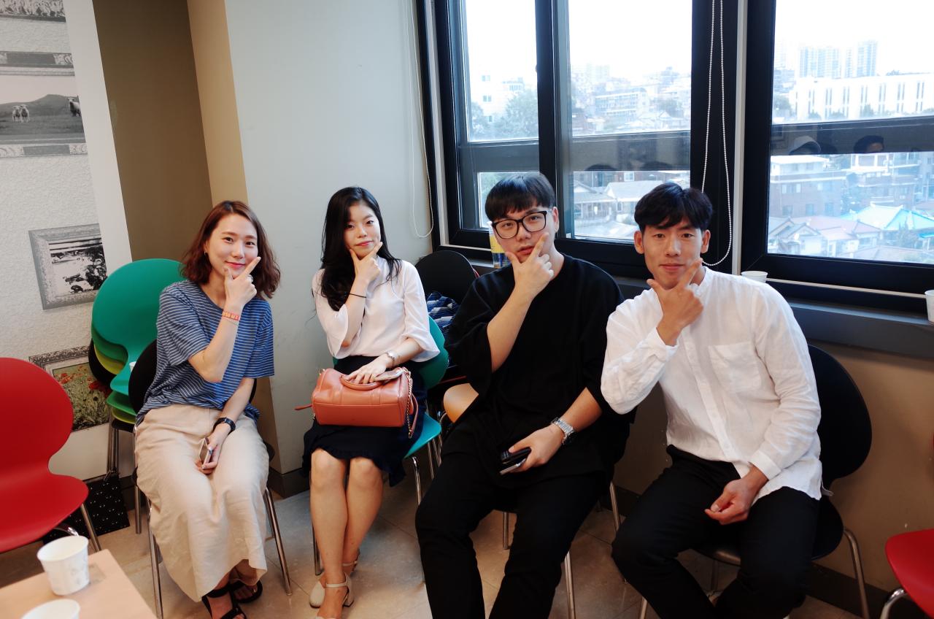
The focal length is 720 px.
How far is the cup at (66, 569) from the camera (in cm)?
117.2
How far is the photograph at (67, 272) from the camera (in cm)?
274.0
